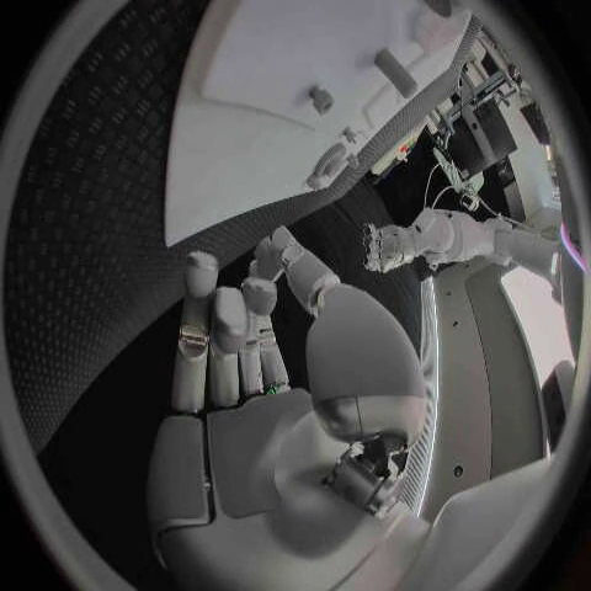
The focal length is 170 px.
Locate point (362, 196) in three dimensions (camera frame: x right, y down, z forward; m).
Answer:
(0.915, -1.008, 1.862)

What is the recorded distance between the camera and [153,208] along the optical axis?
3.41 inches

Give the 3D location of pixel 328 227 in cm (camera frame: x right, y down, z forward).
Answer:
(29.7, -43.2, 125.9)

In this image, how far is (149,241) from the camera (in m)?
0.11

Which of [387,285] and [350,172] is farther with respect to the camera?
[387,285]

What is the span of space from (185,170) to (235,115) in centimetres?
4.2

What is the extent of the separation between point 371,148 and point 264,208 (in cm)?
34.8

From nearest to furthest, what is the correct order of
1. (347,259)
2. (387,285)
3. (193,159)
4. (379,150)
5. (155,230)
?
(193,159), (155,230), (379,150), (347,259), (387,285)

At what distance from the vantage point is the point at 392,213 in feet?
8.21

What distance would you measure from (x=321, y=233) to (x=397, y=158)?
46.43 inches

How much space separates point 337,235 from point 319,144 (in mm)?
1212

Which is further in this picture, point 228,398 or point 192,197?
point 192,197

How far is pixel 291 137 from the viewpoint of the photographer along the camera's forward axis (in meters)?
0.13

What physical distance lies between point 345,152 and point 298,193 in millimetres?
103

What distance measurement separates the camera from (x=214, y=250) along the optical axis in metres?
0.22

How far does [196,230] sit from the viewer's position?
0.473ft

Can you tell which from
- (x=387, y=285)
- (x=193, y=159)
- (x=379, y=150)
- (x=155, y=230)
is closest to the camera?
(x=193, y=159)

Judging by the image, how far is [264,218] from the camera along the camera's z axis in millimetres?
271

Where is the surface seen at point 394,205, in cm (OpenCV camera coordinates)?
(181.4, -126.1, 240.9)

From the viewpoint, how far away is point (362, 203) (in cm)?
179.6

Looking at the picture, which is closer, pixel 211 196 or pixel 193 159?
pixel 193 159

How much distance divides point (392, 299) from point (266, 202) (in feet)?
6.14

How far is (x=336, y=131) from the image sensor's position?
0.17 metres
